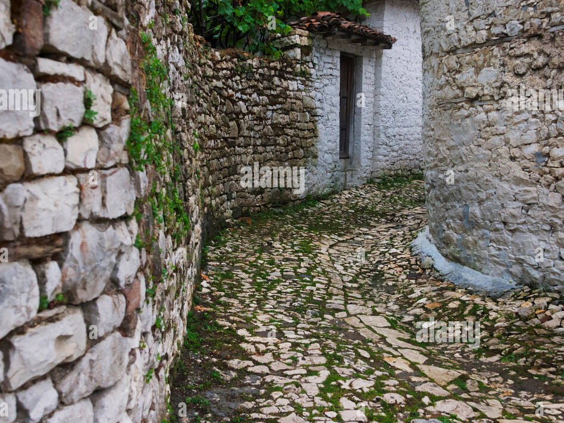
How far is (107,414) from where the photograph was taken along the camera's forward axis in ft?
5.91

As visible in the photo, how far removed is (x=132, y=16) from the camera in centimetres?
221

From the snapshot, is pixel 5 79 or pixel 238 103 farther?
pixel 238 103

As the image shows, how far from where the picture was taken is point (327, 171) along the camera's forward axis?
32.2ft

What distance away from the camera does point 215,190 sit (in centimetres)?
674

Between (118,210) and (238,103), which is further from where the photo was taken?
(238,103)

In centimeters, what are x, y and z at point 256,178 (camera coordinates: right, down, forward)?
(-42, -55, 814)

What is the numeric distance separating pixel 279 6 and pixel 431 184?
221 inches

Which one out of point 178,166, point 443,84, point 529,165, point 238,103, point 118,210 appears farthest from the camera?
point 238,103

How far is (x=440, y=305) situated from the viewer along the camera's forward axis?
4.65m

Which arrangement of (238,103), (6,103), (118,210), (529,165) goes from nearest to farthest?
(6,103)
(118,210)
(529,165)
(238,103)

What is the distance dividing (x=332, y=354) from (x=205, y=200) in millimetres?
2994

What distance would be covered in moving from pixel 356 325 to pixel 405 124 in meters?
8.35

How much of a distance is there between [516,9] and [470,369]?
3.03 metres

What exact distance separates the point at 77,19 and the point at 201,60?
4814 mm

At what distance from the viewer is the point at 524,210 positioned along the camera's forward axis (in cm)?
435

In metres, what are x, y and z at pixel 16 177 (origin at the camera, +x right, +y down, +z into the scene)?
(-0.78, -0.10, 1.44)

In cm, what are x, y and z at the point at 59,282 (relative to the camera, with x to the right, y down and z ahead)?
(-73, 23, 161)

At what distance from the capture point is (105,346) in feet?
5.95

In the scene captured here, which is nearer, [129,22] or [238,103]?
[129,22]

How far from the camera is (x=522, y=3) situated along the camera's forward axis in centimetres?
423

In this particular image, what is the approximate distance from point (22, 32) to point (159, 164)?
1251 millimetres

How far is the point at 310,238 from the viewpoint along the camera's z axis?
7084 mm
